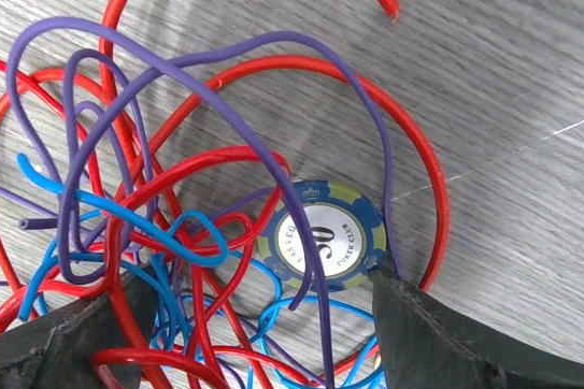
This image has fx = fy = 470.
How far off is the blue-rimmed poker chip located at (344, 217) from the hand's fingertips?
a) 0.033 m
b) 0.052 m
a
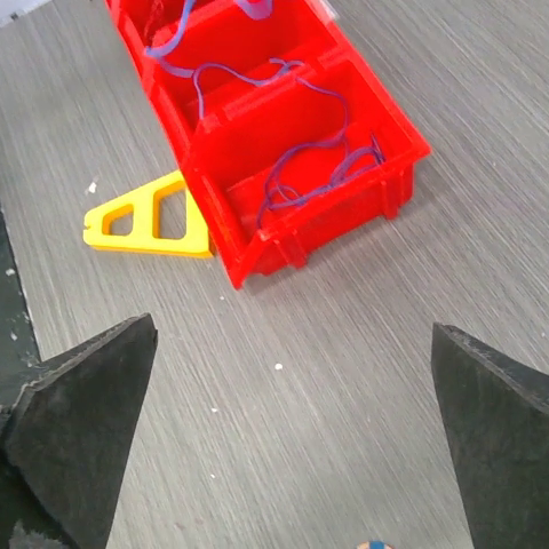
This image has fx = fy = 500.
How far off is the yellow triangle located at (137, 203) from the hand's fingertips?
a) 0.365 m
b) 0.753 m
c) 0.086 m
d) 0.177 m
a
